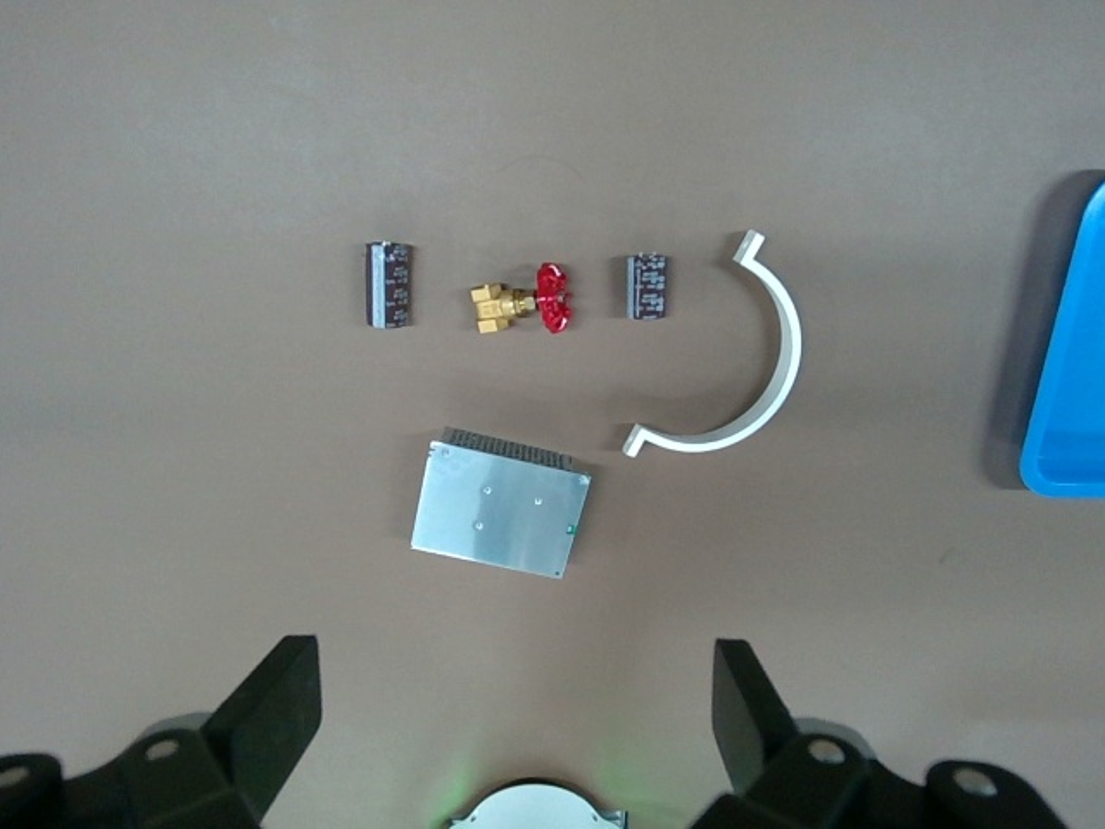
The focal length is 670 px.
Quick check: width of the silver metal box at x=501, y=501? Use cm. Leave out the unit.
12.8
